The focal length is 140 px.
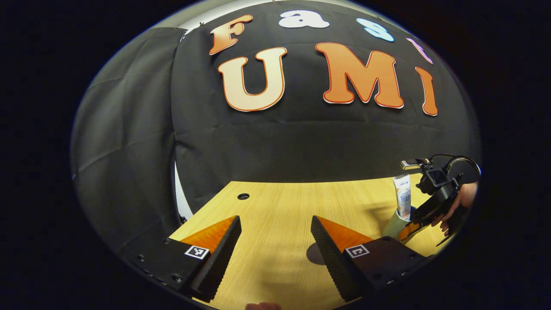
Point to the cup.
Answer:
[392,224]

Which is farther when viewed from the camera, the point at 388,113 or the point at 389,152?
the point at 389,152

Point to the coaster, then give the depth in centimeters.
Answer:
(314, 254), 25.8 centimeters

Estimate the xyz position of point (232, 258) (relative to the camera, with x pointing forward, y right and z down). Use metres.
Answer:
(0.256, -0.113, 0.294)

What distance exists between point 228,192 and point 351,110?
26.64 inches

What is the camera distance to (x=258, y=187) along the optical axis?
644 millimetres

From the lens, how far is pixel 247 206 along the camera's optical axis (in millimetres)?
496

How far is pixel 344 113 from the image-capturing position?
18.59 inches

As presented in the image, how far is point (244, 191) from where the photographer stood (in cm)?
61.1

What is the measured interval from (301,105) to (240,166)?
1.392 ft

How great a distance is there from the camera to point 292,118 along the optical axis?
0.524 metres

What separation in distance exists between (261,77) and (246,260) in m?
0.703

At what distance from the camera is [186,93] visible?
1.715ft

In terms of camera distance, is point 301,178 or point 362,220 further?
point 301,178

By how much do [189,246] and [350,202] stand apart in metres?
0.523

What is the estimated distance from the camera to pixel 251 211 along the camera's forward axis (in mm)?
466

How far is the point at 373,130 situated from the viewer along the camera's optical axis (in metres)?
0.467

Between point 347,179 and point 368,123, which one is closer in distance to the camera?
point 368,123

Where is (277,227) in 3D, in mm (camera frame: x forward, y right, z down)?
(381, 4, 240)
